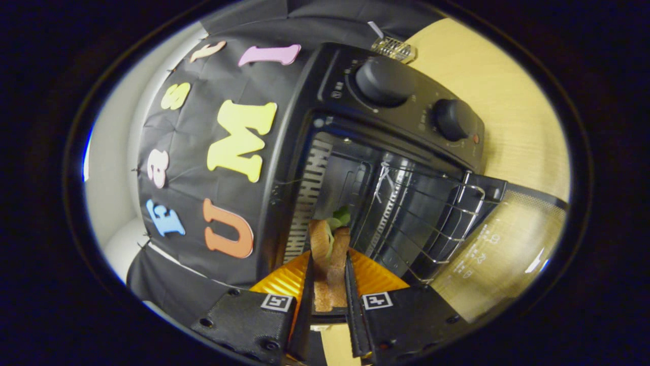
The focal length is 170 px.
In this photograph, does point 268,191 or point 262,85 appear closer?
point 268,191

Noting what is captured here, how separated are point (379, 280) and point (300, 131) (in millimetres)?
111

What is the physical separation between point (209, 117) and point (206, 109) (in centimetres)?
3.7

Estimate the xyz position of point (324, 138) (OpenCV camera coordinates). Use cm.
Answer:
(-0.3, -3.8, 10.4)

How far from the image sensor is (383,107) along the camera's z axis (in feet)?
0.287

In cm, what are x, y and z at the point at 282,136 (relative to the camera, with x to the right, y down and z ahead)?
(-2.7, -3.5, 8.9)

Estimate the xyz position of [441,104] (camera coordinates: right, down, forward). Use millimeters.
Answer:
(84, -73, 86)

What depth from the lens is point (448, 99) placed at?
87 mm

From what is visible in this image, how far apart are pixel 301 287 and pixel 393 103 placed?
0.455ft

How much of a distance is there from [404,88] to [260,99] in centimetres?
37.5

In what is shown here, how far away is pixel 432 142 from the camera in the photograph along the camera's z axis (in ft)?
0.321

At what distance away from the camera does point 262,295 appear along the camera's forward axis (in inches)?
2.41

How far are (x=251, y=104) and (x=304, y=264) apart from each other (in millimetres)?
407

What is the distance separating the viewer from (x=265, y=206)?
0.099 metres

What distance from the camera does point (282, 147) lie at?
0.296 ft

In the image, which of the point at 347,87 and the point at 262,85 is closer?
the point at 347,87

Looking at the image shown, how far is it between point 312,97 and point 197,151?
0.442 meters

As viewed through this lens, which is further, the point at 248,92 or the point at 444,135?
the point at 248,92

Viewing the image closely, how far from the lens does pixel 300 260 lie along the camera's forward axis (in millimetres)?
115

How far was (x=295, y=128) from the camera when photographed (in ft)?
0.290

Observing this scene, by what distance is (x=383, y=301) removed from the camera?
5.7cm
